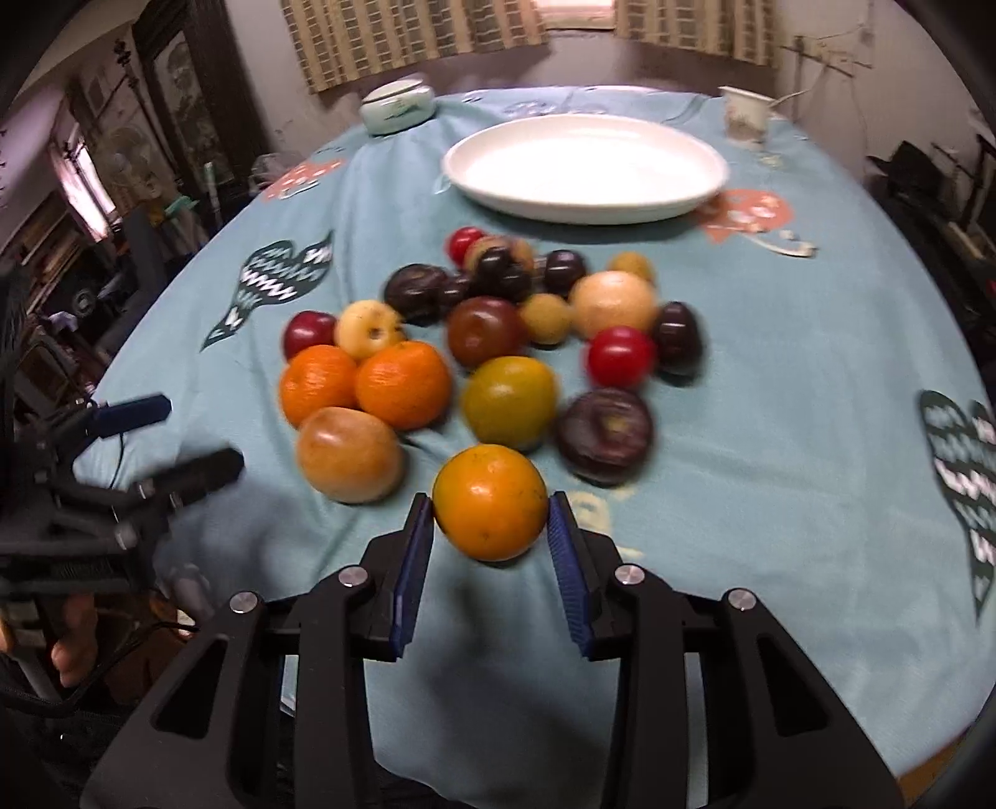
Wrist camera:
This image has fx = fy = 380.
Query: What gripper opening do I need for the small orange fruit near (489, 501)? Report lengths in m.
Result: ~0.035 m.
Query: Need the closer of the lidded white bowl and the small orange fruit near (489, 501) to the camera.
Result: The small orange fruit.
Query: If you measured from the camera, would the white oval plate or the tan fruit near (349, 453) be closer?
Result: The tan fruit.
